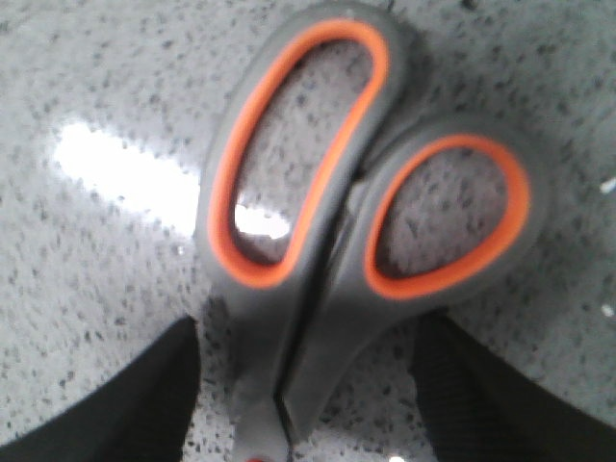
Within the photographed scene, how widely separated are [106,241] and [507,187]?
10.5 cm

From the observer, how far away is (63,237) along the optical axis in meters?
0.128

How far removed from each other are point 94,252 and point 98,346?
2.7 centimetres

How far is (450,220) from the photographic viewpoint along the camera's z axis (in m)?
0.120

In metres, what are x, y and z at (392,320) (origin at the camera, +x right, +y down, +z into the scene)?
(0.020, 0.024, 0.115)

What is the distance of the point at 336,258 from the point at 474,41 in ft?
0.203

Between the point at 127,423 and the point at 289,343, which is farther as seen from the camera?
the point at 289,343

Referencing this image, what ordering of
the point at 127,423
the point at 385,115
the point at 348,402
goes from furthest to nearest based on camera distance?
the point at 348,402 > the point at 385,115 > the point at 127,423

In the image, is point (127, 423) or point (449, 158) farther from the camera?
point (449, 158)

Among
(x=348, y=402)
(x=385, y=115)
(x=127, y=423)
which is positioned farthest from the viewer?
(x=348, y=402)

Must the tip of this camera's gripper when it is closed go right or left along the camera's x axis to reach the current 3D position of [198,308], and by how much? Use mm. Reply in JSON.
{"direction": "left", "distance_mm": 32}

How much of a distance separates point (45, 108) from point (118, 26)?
1.13 inches

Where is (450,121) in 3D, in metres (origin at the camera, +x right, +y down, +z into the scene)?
(0.031, -0.022, 0.106)

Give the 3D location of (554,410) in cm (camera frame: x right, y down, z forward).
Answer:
(3.7, 2.9, 7.2)

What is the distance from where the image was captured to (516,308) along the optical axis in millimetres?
123

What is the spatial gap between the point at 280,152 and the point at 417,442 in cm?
8.8

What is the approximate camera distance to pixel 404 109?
11.7 cm

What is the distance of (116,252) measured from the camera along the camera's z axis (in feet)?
0.420

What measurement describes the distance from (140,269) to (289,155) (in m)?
0.051

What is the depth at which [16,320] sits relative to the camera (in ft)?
0.436

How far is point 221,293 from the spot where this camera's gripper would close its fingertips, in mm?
27

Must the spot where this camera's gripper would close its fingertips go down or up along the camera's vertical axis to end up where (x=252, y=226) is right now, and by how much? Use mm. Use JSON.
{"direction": "up", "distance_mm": 30}

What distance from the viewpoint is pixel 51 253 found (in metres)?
0.129

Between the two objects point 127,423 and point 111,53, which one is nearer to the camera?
point 127,423

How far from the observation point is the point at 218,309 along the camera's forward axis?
129 millimetres

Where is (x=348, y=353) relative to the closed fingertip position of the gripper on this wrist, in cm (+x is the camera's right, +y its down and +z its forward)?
(0.9, 0.1, 0.0)

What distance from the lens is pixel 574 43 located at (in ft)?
0.371
